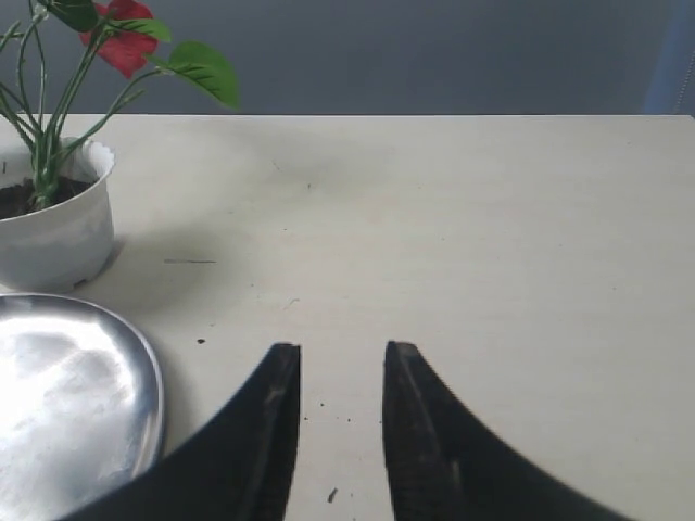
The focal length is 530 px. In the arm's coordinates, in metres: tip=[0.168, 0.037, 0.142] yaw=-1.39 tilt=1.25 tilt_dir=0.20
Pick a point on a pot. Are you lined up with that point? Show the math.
Pot: pixel (54, 233)
Spot straight below the gripper: below the picture
Offset right in the picture: about -0.203 m
Offset up in the picture: about 0.215 m
Picture right, in the arm's axes = (cos(yaw), sin(yaw)) = (cos(-1.39), sin(-1.39)) = (0.180, -0.984)
Picture up, in the arm's axes = (-sin(yaw), cos(yaw)) = (0.984, 0.180)
Move = offset right * picture right + offset up * picture up = -0.203 * (0.180, -0.984) + 0.215 * (0.984, 0.180) = (0.175, 0.238) m
New position = tip + move = (0.168, 0.037) + (0.175, 0.238) = (0.343, 0.275) m
Distance to move = sqrt(0.175^2 + 0.238^2) = 0.295 m
Lined up (within 0.02 m)? 0.295 >= 0.02, so no
